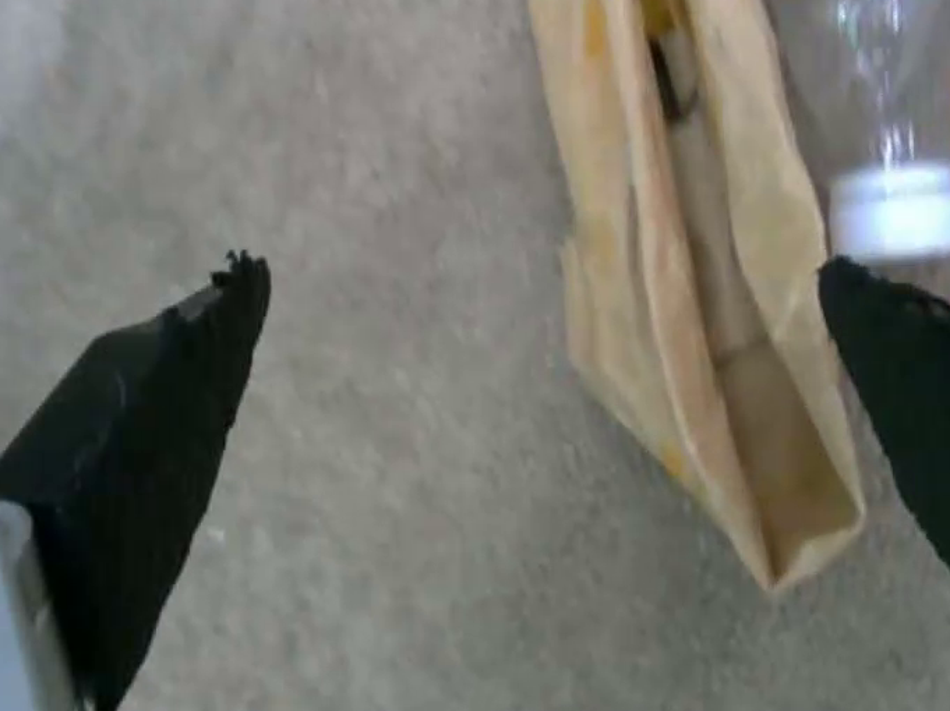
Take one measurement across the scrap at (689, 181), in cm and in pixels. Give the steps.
True span ≈ 7.1 cm
Edges: (570, 198), (804, 165)
Span in the image = sqrt((804 - 570)^2 + (198 - 165)^2) = 236 px
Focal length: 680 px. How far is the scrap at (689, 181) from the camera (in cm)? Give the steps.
Depth = focal length * true span / span in the image = 680 * 7.1 / 236 = 20.5 cm
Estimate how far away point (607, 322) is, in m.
0.21
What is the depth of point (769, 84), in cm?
18.0
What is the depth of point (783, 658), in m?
0.20
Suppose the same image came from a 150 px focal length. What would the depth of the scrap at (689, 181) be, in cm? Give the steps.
Depth = focal length * true span / span in the image = 150 * 7.1 / 236 = 4.5 cm
